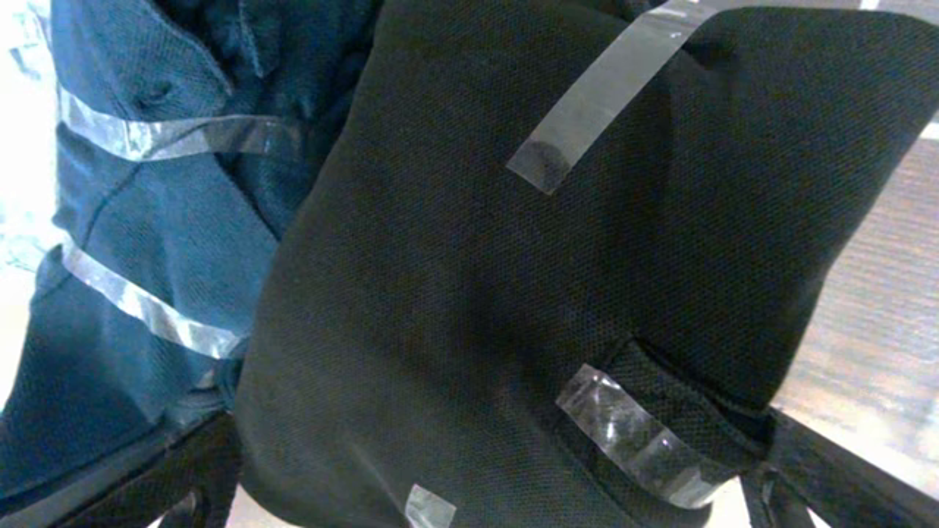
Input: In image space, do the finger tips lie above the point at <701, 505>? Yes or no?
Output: yes
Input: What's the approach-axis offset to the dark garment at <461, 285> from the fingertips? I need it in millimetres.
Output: 22 mm
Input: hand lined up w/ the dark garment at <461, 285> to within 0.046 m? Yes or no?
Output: yes
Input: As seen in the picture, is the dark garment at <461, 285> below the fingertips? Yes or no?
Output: no
